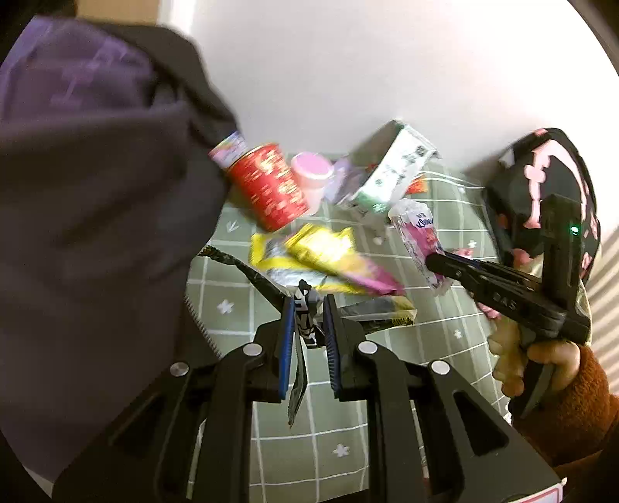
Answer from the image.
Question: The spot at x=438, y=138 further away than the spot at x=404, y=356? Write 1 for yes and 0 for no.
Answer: 1

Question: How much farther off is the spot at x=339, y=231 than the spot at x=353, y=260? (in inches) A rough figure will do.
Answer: 2

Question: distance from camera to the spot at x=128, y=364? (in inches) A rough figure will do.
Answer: 5

